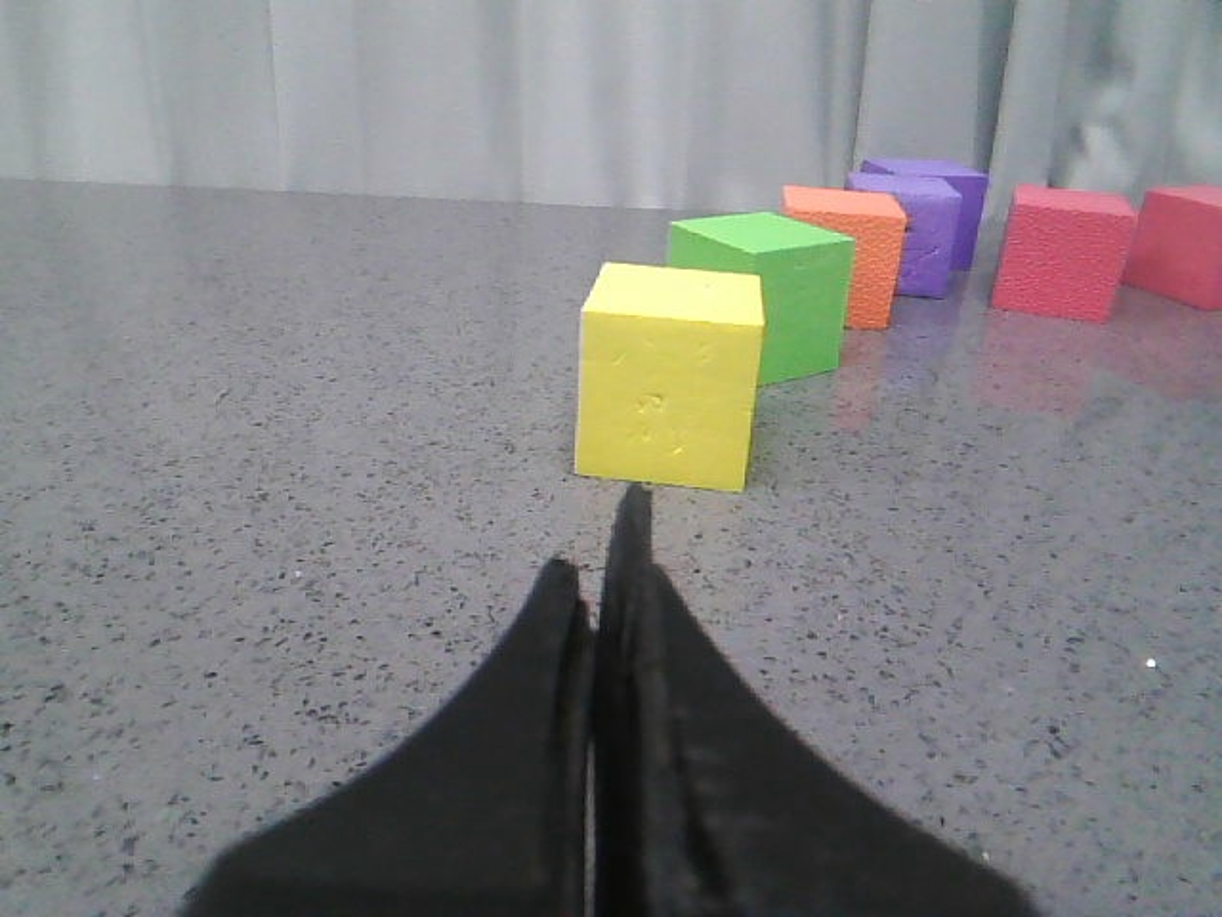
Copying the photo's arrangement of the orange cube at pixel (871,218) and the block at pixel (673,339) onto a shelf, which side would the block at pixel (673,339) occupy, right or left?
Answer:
Left.
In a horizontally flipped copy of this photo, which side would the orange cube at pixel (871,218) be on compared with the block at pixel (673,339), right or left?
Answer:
Left.
